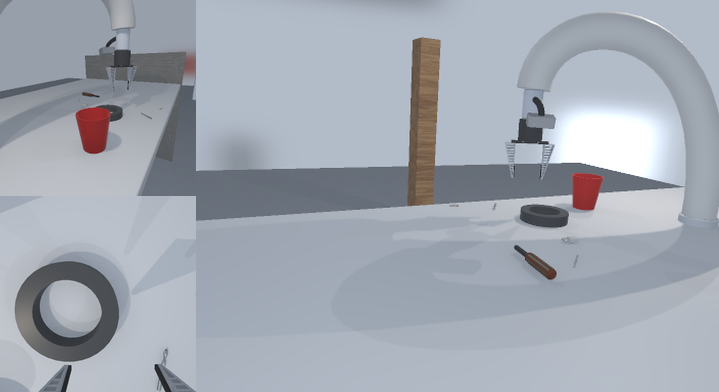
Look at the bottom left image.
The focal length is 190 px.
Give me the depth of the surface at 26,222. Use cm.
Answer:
Roughly 21.5 cm.
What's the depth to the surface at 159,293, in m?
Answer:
Looks like 0.224 m.
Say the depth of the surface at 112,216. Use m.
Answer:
0.210 m.
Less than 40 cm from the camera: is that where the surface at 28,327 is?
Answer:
Yes
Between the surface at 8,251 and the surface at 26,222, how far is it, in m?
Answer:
Close to 0.040 m.
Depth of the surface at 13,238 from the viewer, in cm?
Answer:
Approximately 21.9 cm.
